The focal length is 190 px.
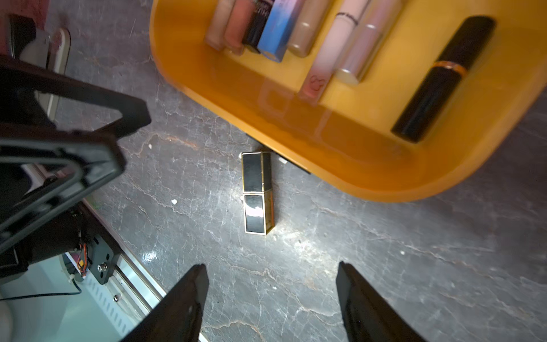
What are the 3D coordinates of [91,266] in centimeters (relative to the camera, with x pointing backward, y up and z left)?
(-31.4, -15.2, 29.2)

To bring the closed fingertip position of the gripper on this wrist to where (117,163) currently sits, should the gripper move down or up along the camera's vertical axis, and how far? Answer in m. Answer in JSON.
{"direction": "up", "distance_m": 0.052}

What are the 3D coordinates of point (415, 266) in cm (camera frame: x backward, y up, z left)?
(-15.7, -7.6, -12.0)

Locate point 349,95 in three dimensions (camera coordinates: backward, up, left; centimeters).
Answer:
(-16.6, 5.8, -7.0)

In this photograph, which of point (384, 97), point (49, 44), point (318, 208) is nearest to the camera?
point (384, 97)

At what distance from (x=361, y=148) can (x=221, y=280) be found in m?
0.207

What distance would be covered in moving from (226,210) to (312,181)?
10.4 cm

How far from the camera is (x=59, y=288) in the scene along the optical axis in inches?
14.50

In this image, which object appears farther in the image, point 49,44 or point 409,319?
point 49,44

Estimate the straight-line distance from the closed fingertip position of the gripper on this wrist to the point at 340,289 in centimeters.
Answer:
3.5

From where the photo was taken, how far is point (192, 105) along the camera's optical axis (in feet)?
0.766

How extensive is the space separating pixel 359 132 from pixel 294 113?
0.196 ft

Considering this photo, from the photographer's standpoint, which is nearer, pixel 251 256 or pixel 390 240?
pixel 390 240

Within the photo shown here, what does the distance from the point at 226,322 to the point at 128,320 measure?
18.4cm

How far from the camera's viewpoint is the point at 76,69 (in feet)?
1.052

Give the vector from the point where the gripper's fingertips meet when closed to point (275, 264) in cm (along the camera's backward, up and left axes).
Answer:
(-10.7, -4.5, -0.6)

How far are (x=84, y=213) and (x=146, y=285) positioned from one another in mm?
164

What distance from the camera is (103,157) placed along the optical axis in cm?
7.9

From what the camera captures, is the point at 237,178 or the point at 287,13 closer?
the point at 287,13

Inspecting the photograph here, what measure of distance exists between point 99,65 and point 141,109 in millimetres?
276

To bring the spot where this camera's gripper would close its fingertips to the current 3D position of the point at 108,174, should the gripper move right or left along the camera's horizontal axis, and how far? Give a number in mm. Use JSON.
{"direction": "left", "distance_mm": 70}

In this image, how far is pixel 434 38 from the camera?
0.143 m

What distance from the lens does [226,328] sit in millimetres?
231

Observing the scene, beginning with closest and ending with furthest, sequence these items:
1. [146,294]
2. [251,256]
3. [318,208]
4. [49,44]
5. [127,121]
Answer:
1. [127,121]
2. [318,208]
3. [251,256]
4. [146,294]
5. [49,44]

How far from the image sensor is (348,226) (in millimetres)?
174

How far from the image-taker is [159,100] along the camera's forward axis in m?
0.253

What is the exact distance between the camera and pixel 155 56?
160mm
